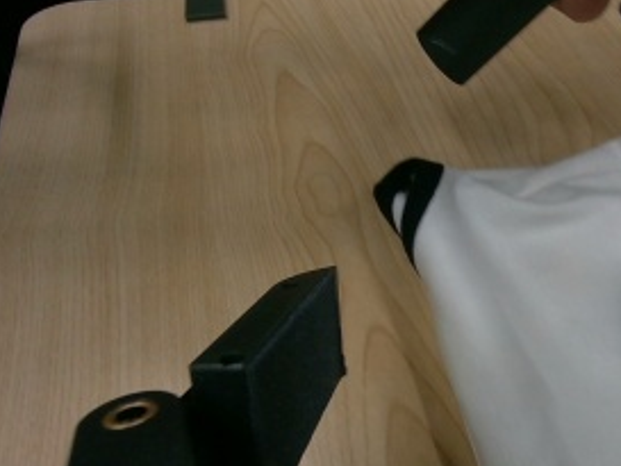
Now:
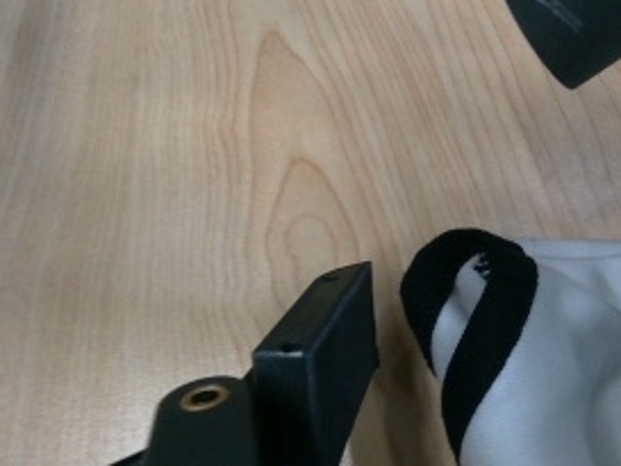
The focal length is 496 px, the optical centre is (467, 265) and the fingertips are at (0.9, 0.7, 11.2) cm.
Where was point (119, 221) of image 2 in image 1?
[201, 184]
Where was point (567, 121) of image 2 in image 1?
[482, 113]
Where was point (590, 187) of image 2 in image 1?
[497, 149]
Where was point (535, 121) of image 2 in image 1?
[461, 114]
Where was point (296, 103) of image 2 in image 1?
[306, 112]
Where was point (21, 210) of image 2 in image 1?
[139, 181]
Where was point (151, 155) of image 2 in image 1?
[215, 147]
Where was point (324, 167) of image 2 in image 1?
[327, 146]
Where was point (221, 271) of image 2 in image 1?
[270, 205]
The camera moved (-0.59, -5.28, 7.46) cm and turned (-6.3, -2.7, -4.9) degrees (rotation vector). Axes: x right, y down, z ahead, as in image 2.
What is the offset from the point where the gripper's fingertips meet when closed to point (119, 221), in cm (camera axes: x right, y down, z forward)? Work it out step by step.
In image 1: (201, 184)
Lens distortion: small
Corrected for the turn = (201, 184) rotated by (6.3, 2.7, 4.9) degrees = (234, 108)
Parallax in x = 234 - 119 = 115 px
Pixels from centre = 234 - 467 = -233 px
Depth = (focal length × move right - pixels from centre × move ahead) / parallax = (496 × (-0.59) - (-233) × 7.46) / 115 = (-292.64 - (-1738.18)) / 115 = 1445.54 / 115 = 12.6 cm
Right of the camera = (x - centre x) × depth / focal length = (119 - 467) × 12.6 / 496 = -8.8 cm
Down from the camera = (y - centre y) × depth / focal length = (221 - 265) × 12.6 / 496 = -1.1 cm
From the fingertips = (right, down, depth) - fingertips = (-8.8, -1.1, 12.6) - (0.9, 0.7, 11.2) = (-9.7, -1.8, 1.4) cm
Between the fingers? no
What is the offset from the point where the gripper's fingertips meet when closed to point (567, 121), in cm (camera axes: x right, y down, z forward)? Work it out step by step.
In image 1: (482, 113)
Lens distortion: small
Corrected for the turn = (482, 113) rotated by (6.3, 2.7, 4.9) degrees = (522, 53)
Parallax in y = 53 - 121 = -68 px
Pixels from centre = 53 - 265 = -212 px
Depth = (focal length × move down - pixels from centre × move ahead) / parallax = (496 × (-5.28) - (-212) × 7.46) / (-68) = (-2618.88 - (-1581.52)) / (-68) = -1037.36 / (-68) = 15.3 cm
Right of the camera = (x - centre x) × depth / focal length = (567 - 467) × 15.3 / 496 = 3.1 cm
Down from the camera = (y - centre y) × depth / focal length = (121 - 265) × 15.3 / 496 = -4.4 cm
From the fingertips = (right, down, depth) - fingertips = (3.1, -4.4, 15.3) - (0.9, 0.7, 11.2) = (2.2, -5.1, 4.1) cm
Between the fingers? no
